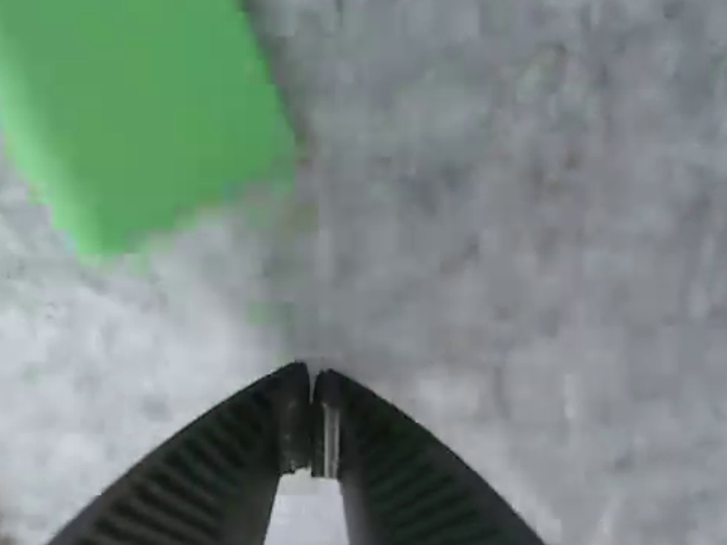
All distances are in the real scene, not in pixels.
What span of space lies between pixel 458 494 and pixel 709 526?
2.70 inches

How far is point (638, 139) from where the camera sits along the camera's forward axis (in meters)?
0.10

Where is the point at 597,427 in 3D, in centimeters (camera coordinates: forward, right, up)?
(12.5, 4.3, -2.8)

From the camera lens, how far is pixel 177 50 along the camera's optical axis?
0.09 m

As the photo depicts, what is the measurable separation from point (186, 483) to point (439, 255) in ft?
0.17

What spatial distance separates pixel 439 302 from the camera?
0.382 feet

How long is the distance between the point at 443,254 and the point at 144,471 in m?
0.06

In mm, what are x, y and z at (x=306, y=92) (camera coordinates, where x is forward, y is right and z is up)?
(103, -9, 27)

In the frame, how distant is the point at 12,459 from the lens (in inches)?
5.21

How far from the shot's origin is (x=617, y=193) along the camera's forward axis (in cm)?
10.8

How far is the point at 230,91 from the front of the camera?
95 mm

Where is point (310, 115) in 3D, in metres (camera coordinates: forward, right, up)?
(0.104, -0.008, 0.024)

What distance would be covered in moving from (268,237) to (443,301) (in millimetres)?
32

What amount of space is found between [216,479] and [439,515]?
0.03 m

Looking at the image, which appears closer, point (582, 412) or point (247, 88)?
point (247, 88)

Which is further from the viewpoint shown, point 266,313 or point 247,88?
point 266,313

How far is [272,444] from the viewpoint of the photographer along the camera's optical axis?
4.29 inches

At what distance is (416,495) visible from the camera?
96mm

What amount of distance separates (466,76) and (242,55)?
3.3 cm

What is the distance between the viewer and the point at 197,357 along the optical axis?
0.12 meters

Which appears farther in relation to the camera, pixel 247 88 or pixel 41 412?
pixel 41 412
